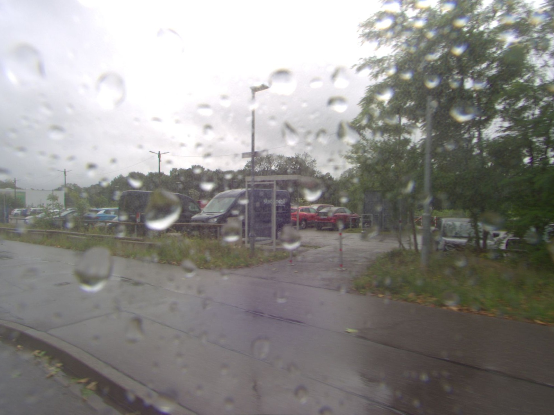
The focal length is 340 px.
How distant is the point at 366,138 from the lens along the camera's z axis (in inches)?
441

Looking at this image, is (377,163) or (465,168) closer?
(465,168)

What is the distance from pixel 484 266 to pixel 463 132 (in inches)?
144

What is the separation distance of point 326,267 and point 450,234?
4866 mm

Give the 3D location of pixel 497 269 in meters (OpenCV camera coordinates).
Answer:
(3.90, 1.07, 6.19)

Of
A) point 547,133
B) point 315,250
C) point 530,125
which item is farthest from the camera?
point 315,250

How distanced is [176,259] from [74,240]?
21.6 ft

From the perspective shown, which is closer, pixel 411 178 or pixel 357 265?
pixel 357 265

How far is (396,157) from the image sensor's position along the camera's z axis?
10266 mm

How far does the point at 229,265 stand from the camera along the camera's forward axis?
786 centimetres

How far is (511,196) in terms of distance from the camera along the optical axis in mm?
8388

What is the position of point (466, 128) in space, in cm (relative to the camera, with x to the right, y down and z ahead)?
(519, -207, 959)

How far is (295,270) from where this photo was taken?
727cm

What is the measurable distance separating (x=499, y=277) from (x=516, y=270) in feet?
2.75

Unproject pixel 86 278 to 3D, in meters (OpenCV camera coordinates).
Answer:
(-3.77, 1.34, 6.53)

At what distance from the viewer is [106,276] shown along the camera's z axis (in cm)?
660

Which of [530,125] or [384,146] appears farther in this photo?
[384,146]

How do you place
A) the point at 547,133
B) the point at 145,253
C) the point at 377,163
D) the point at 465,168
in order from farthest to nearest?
the point at 377,163 > the point at 145,253 > the point at 465,168 > the point at 547,133

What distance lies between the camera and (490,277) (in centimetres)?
576

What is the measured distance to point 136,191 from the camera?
1690cm

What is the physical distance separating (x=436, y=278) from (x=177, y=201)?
49.0 feet

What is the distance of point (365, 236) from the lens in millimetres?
19118

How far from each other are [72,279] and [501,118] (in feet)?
31.1
